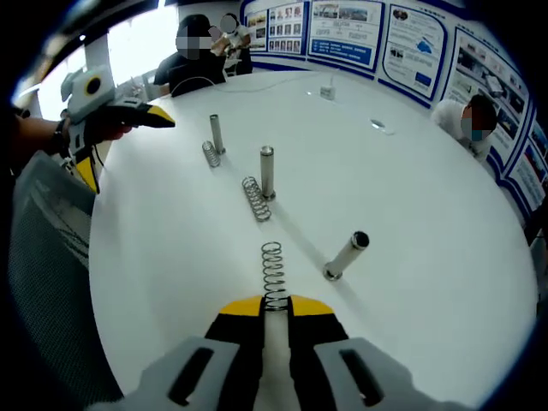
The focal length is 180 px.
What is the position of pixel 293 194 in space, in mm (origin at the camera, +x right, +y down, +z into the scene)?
(17, -18, 195)

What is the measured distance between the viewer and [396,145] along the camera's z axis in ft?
0.967

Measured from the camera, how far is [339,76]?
823mm

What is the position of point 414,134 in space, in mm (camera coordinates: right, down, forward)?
(384, -213, 361)

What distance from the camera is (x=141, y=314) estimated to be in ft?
0.346

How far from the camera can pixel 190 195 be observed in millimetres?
190

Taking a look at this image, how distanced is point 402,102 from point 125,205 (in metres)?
2.331

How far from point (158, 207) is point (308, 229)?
0.169m

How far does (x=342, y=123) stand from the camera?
0.325 m

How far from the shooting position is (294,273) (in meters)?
0.142

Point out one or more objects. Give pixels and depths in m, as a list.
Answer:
- tabletop (411,215): 0.184 m

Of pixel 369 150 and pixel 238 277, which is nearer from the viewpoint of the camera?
pixel 238 277

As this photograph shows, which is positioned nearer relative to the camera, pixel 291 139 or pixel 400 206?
pixel 400 206

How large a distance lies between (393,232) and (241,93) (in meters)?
0.513

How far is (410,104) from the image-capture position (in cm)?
129.8

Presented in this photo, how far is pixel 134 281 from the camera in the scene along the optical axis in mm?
123

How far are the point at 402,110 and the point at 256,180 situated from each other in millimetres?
738

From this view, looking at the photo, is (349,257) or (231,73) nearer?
(349,257)
